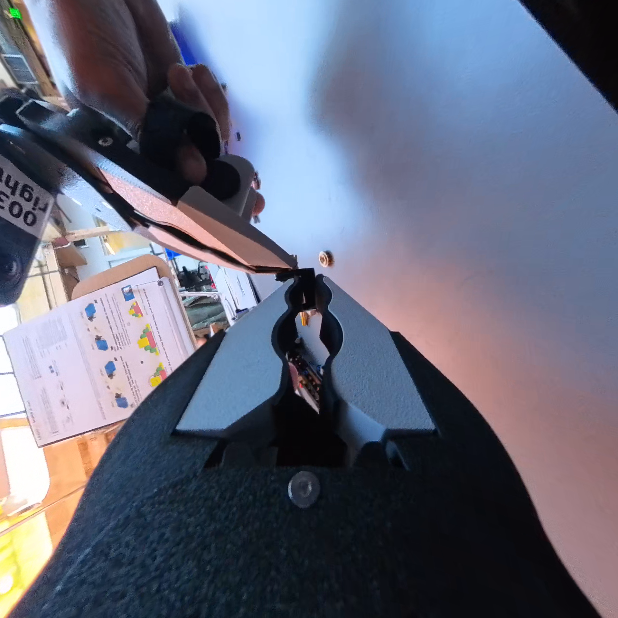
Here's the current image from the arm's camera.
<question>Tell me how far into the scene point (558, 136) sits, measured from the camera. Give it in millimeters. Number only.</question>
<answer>76</answer>
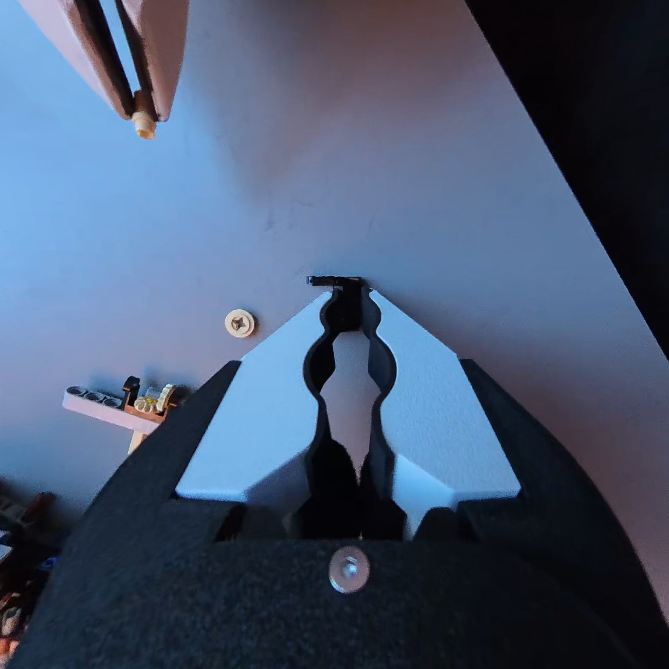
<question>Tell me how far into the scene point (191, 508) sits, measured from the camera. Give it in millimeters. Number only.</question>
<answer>63</answer>
